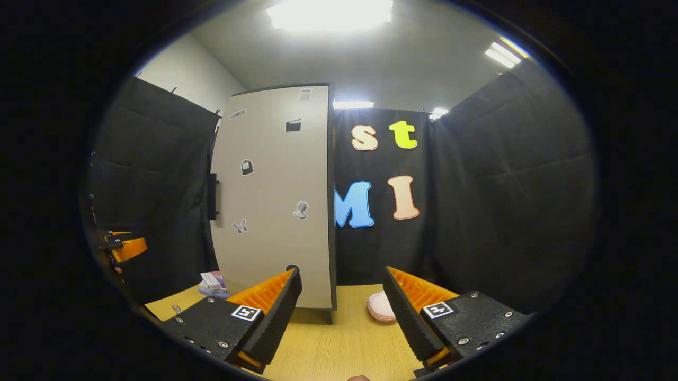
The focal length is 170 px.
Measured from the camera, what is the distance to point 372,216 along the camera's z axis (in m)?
0.95

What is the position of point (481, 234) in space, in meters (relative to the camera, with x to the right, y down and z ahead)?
(0.692, 0.224, 0.596)

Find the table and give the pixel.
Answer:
[328,348]

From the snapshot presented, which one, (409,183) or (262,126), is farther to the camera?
(409,183)

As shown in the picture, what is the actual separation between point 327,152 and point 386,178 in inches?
26.77

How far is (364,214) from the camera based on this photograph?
3.113 feet

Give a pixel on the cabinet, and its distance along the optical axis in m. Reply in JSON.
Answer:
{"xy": [275, 201], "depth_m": 0.386}

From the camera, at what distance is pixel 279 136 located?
39.8 cm

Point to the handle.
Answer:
(213, 197)

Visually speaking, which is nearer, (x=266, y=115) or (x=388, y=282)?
(x=388, y=282)

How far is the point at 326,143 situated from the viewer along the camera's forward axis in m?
0.41

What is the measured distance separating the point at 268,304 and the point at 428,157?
47.76 inches

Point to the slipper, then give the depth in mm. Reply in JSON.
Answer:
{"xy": [380, 306], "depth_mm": 438}

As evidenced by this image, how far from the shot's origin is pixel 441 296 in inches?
3.15

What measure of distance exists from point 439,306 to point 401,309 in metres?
0.03

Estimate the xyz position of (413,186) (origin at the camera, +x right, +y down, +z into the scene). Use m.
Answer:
(0.454, -0.060, 0.991)

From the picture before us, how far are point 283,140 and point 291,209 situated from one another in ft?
0.66

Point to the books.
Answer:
(212, 282)

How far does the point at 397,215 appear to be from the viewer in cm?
95.0

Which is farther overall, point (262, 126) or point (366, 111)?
point (366, 111)

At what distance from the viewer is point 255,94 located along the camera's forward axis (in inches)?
15.87

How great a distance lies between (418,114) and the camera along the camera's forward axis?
3.767ft
